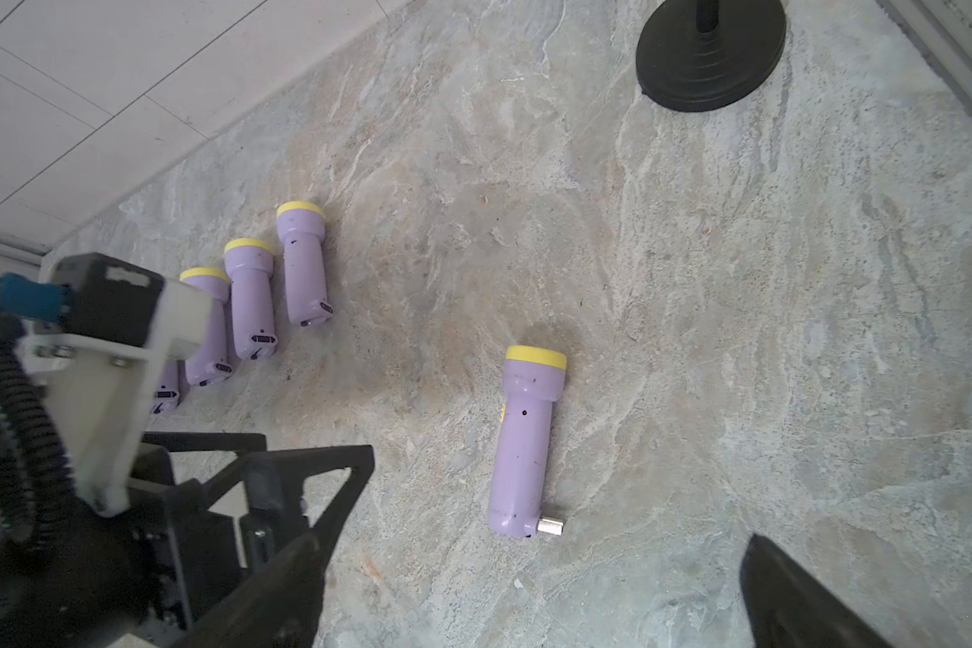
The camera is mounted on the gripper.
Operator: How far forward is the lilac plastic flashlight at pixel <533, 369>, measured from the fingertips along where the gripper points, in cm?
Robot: 19.2
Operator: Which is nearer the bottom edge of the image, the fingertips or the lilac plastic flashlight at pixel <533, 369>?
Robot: the fingertips
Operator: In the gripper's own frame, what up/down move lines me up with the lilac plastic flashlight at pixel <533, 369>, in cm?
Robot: 8.2 down
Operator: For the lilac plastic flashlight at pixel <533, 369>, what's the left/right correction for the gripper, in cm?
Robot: 0.4 to the right
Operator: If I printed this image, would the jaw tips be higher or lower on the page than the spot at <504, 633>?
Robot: higher
